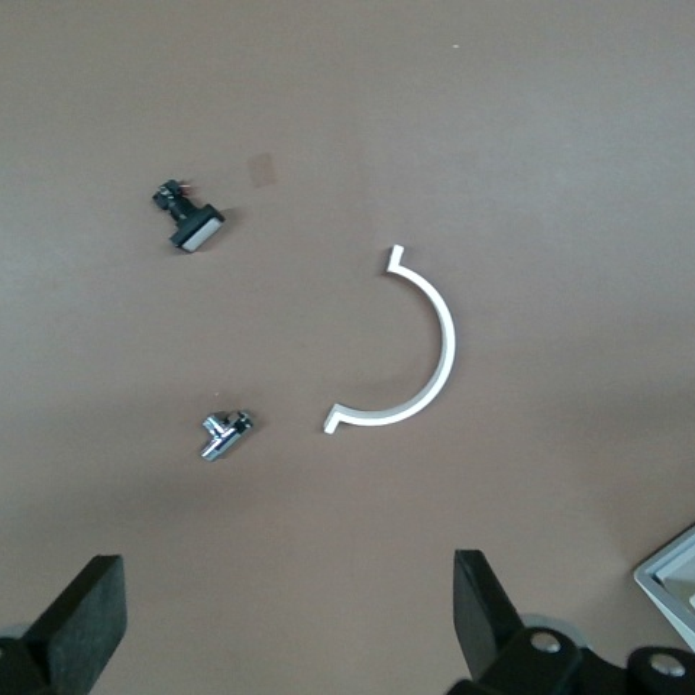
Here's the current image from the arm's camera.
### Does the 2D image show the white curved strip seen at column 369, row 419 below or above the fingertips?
Above.

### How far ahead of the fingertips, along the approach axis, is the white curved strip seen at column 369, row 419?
About 38.9 centimetres.

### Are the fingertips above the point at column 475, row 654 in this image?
Yes.

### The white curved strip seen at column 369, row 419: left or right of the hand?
Right.

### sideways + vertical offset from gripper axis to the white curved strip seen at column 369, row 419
5.2 centimetres to the right / 3.6 centimetres down.

